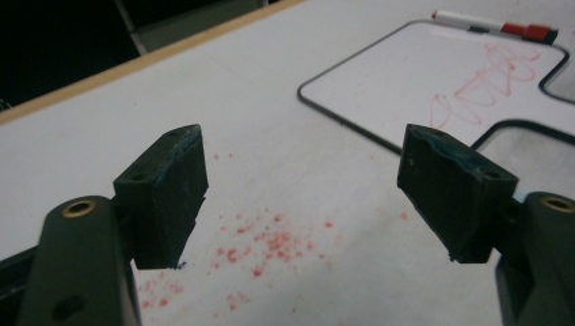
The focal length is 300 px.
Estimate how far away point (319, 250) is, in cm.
16.3
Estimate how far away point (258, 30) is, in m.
0.385
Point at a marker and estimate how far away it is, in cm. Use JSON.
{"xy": [495, 25], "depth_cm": 29.0}
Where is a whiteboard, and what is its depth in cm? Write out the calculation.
Position in the image: (434, 82)
Opposite edges: (301, 92), (542, 78)
Size in the image = sqrt((542 - 301)**2 + (92 - 78)**2) = 241 px
Actual size ~ 18.9 cm
Depth = focal length * actual size / size in the image = 300 * 18.9 / 241 = 23.5 cm
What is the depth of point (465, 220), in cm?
7.8
